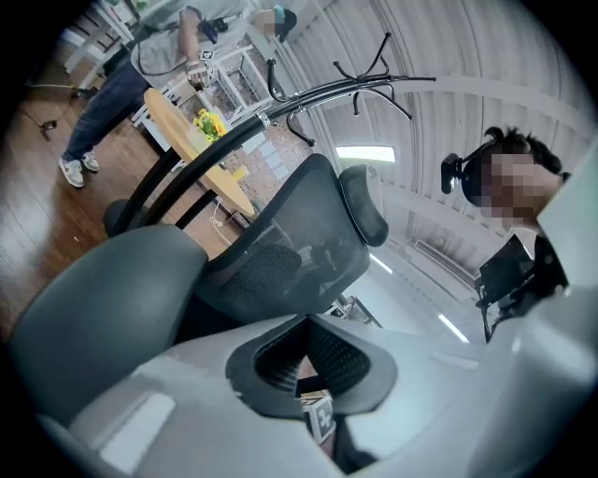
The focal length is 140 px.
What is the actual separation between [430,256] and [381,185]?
59.89 inches

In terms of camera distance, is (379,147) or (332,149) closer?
(379,147)

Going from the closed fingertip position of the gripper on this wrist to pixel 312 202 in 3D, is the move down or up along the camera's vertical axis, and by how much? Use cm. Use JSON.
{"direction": "up", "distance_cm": 16.5}

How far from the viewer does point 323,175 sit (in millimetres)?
392

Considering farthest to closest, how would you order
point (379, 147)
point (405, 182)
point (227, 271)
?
1. point (405, 182)
2. point (379, 147)
3. point (227, 271)

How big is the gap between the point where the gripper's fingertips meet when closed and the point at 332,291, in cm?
43.5

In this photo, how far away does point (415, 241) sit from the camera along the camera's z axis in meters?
2.37

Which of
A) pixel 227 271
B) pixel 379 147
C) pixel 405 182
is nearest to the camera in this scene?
pixel 227 271

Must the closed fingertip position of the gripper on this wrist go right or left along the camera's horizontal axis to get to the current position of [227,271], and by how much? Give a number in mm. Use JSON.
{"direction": "left", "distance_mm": 189}

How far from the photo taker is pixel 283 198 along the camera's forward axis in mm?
345

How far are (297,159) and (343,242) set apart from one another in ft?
8.61

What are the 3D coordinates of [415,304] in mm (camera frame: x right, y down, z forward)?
(2922, 1669, 2908)

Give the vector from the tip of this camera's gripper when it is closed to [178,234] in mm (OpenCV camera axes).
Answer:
(-146, -60, 17)

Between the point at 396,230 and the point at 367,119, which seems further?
the point at 396,230

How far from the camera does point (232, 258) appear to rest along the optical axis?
0.30 metres

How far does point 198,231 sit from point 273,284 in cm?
149.1

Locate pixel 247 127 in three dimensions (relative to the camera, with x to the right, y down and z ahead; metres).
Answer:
(-0.137, -0.279, 0.278)

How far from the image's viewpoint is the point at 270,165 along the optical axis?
2388 mm

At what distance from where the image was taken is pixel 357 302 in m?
3.66

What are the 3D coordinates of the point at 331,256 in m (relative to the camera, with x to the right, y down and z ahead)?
(0.097, 0.053, 0.477)

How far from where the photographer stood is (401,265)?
2.94 metres

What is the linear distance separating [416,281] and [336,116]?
3.86 metres

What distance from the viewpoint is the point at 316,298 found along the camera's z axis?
0.47 meters

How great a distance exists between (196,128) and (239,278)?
595mm

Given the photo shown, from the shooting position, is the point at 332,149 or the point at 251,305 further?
the point at 332,149

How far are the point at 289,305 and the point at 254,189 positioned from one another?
98.18 inches

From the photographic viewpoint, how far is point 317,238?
0.43 m
